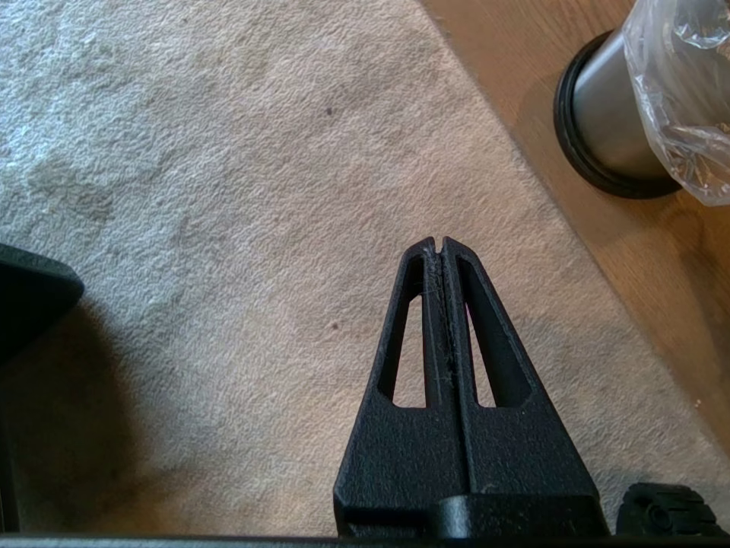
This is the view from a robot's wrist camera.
Compute the norm of the vector from the spot at (350, 220) to the spot at (129, 95). (in centimetres) Round it.
34
Tell me the distance between the spot at (662, 484) and the carpet located at (213, 189). (in centimetres) Round it.
71
Where along the depth axis is the spot at (728, 268), counting from the camera? (in centimetres) Round it.
64
If you stretched a string from the spot at (728, 268) straight to the spot at (287, 350), how long would it be? (in centimetres) Round it.
61
How much is the distance from the spot at (264, 151) to the spot at (657, 390)? (in centimetres) Round it.
61
